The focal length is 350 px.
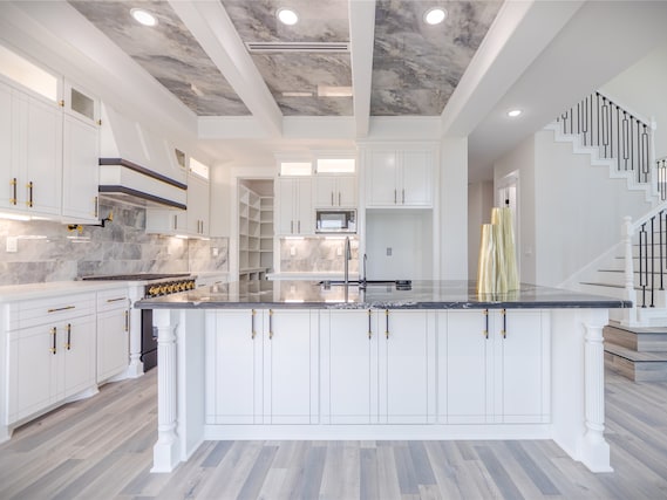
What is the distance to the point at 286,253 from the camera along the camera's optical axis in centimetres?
549

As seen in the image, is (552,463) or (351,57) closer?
(552,463)

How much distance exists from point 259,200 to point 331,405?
569cm

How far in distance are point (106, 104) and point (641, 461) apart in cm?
486

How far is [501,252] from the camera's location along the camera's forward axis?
214cm

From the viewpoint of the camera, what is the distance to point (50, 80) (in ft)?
9.40

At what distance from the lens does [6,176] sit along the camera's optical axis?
2.48 meters

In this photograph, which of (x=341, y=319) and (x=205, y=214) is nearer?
(x=341, y=319)

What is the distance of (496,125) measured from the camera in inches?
180

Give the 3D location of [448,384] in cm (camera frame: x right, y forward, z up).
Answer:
(72, 218, -84)

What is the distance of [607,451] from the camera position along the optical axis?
6.00 feet

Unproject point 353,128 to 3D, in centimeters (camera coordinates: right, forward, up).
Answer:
(26, 446, 154)

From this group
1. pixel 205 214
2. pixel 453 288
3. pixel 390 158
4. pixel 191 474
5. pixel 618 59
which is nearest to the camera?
pixel 191 474

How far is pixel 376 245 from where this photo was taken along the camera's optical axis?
17.0 ft

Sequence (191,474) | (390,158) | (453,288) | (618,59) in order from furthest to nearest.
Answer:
(390,158), (618,59), (453,288), (191,474)

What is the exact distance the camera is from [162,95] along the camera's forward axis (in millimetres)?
3721

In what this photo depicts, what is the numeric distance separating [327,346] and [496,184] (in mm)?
5564

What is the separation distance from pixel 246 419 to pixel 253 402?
12 centimetres

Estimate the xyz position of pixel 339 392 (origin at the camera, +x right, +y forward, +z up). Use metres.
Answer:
(0.04, 2.22, -0.90)

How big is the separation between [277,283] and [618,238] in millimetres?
5261

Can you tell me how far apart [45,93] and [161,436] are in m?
2.72

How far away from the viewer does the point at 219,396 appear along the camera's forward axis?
2260mm

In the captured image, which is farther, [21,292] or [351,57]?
[351,57]
